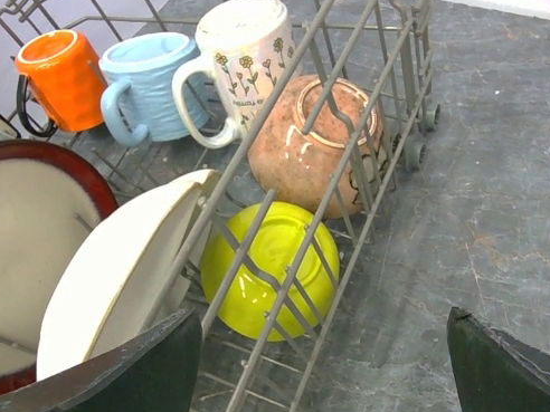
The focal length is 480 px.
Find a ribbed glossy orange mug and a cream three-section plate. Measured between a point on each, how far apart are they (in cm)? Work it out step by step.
Ribbed glossy orange mug: pixel (56, 60), depth: about 52.0 cm
Cream three-section plate: pixel (108, 293), depth: about 23.1 cm
Difference across the image: about 30.2 cm
Depth difference = 52.0 - 23.1 = 28.9 cm
Total distance = sqrt(difference across the image^2 + depth difference^2) = sqrt(30.2^2 + 28.9^2) = 41.8 cm
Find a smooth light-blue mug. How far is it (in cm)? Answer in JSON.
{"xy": [141, 61], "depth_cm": 48.0}
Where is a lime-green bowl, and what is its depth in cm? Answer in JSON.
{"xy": [280, 239], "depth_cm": 35.7}
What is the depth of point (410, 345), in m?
0.410
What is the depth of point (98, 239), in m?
0.255
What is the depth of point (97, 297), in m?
0.233
